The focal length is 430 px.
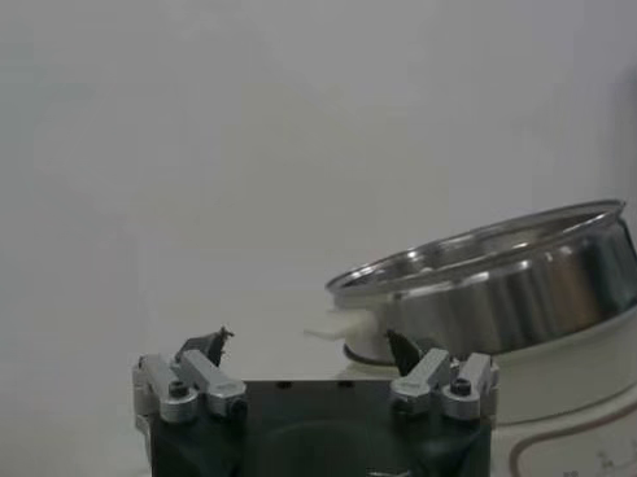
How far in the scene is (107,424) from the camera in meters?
0.653

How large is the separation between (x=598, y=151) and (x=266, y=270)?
0.751m

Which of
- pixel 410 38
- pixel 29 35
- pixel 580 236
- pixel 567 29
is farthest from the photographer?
pixel 567 29

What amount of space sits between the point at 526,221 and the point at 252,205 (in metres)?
0.413

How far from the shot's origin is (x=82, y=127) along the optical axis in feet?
2.133

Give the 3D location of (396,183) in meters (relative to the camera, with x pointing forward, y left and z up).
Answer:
(0.802, -0.142, 0.102)

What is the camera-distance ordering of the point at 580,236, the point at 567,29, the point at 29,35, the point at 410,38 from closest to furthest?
the point at 580,236, the point at 29,35, the point at 410,38, the point at 567,29

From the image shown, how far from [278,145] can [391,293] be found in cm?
46.0

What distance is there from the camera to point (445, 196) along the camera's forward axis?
2.721 feet

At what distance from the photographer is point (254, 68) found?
2.402 feet

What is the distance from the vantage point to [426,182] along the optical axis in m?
0.819

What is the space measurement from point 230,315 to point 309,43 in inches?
19.63

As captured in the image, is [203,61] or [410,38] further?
[410,38]

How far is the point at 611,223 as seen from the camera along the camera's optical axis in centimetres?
33.6

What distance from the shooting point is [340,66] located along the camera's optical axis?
0.779 meters

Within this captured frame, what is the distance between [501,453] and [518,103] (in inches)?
29.94

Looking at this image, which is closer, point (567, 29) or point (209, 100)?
point (209, 100)

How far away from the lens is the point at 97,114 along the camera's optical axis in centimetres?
65.7

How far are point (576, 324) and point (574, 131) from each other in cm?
75.9

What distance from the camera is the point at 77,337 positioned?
0.644m

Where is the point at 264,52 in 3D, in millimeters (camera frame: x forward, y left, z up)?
(738, 96, 324)

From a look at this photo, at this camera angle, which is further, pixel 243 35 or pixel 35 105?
pixel 243 35

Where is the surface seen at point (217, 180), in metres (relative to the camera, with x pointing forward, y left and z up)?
(0.710, 0.172, 0.097)
